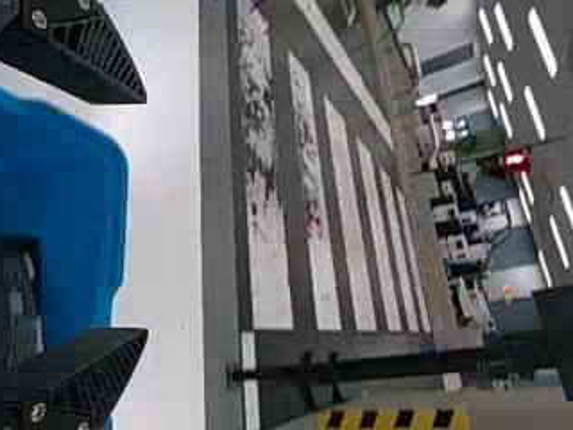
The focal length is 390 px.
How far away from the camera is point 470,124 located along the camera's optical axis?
703.3cm

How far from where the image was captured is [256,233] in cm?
215.5

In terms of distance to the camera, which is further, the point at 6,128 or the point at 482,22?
the point at 482,22

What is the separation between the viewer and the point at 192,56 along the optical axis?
1.928ft

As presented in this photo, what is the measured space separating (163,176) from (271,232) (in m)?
1.838

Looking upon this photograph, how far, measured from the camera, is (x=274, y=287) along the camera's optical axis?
2.185m

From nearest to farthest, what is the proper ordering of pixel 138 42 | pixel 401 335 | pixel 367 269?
pixel 138 42
pixel 367 269
pixel 401 335

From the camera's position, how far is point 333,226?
329.5cm

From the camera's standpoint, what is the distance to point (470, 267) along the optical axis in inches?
263.90

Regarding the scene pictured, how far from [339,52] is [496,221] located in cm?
402.5

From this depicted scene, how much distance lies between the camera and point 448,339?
20.290ft

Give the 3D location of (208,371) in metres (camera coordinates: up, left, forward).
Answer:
(-0.630, 0.313, 1.561)

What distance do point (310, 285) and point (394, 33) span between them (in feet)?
19.090

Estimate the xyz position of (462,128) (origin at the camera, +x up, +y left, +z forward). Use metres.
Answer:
(1.596, -3.236, 7.084)

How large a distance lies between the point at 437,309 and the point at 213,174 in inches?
213.33

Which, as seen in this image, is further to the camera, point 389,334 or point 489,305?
point 489,305

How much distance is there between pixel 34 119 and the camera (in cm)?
26.9

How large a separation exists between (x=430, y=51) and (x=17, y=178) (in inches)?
299.47

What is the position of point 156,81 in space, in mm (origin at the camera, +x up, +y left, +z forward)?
(172, 167, 499)

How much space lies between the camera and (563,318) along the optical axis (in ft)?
3.886

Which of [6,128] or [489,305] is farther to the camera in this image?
[489,305]

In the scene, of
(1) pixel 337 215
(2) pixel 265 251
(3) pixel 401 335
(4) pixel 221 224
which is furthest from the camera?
(3) pixel 401 335

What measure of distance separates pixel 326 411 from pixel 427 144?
19.653 feet
